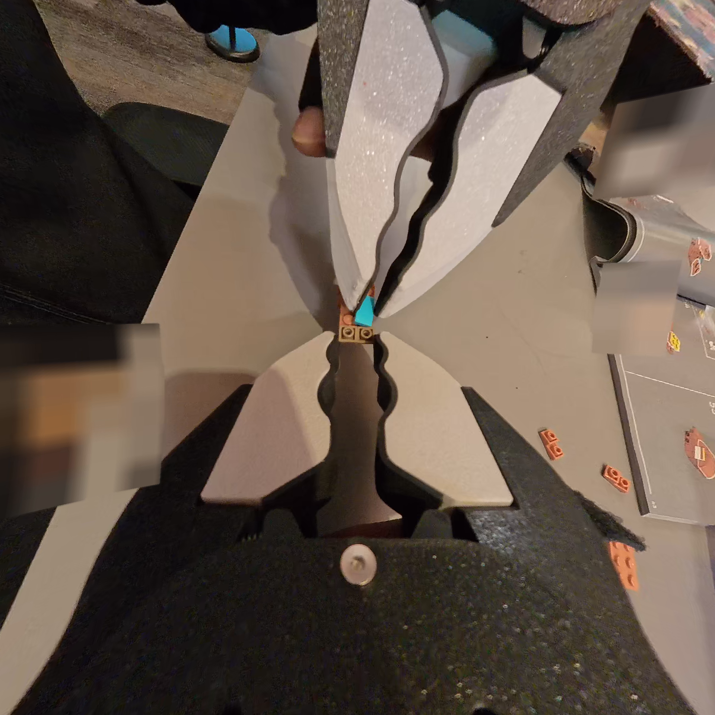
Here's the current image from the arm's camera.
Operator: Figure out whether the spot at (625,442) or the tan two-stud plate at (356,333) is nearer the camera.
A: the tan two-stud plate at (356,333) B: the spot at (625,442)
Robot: A: the tan two-stud plate at (356,333)
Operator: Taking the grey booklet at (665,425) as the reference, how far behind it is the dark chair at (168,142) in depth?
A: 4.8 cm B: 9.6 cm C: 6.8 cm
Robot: B: 9.6 cm
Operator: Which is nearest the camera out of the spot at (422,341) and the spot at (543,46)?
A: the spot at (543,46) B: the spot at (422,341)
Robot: A: the spot at (543,46)
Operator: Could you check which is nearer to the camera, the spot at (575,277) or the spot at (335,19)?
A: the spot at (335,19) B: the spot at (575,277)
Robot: A: the spot at (335,19)
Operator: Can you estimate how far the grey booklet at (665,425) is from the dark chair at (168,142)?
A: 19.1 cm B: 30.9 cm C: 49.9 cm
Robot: C: 49.9 cm
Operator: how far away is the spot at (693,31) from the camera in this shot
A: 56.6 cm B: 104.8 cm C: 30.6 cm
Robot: C: 30.6 cm
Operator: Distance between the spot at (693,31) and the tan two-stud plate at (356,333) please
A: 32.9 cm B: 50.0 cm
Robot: B: 50.0 cm
